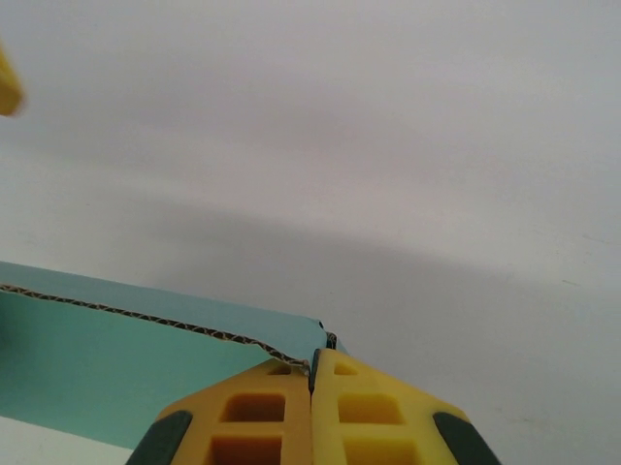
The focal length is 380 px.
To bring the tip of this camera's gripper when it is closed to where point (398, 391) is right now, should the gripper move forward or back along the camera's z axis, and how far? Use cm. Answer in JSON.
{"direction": "back", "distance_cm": 2.2}

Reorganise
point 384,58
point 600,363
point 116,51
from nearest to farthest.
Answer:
point 600,363
point 384,58
point 116,51

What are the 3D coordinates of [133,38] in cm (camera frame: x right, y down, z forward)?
(-18.1, -19.6, 38.0)

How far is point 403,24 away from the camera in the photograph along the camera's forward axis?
0.333 meters

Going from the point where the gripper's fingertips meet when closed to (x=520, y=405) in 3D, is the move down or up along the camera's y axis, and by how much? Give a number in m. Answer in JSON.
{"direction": "down", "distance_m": 0.052}

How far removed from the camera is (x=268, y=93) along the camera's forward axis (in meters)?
0.316

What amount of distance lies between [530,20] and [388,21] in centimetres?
11.7

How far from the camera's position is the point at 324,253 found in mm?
242

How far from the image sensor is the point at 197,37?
0.366m

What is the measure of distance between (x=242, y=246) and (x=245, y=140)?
91mm

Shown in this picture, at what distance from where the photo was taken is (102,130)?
324 mm

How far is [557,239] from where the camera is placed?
0.737 feet

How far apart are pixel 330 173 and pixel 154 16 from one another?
28.4 cm

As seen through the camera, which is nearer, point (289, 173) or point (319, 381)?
point (319, 381)

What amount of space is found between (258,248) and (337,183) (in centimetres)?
7.1

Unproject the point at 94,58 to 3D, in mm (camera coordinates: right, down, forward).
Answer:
(-217, -173, 373)

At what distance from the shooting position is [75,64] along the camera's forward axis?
373 mm

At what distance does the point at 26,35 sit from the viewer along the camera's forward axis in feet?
1.343

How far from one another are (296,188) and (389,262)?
0.084m

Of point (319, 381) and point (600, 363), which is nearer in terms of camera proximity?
point (319, 381)

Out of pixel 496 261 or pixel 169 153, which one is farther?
pixel 169 153

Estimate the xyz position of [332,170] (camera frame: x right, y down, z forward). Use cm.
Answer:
(1.4, -4.4, 27.1)

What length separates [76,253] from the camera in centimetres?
26.8

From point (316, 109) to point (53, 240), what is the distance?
0.221 m

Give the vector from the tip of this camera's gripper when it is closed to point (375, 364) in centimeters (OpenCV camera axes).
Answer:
(3.4, 3.7, 11.3)

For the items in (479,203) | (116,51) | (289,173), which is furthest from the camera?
(116,51)

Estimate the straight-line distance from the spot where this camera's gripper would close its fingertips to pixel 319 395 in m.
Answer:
0.024
